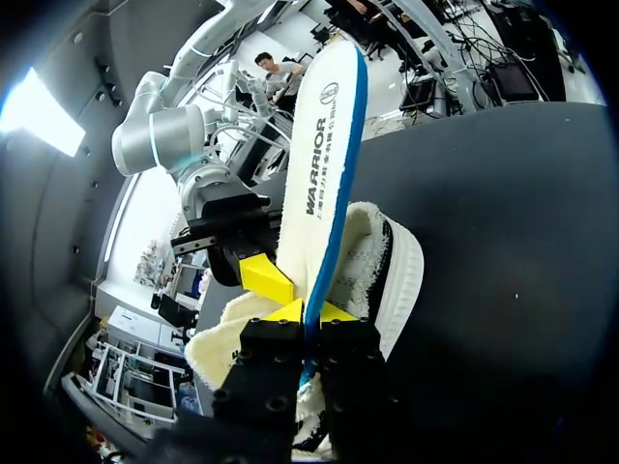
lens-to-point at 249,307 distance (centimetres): 13
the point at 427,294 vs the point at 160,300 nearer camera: point at 427,294
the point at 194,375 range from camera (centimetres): 45
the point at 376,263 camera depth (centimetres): 12
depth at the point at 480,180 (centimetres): 12
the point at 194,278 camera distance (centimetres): 345
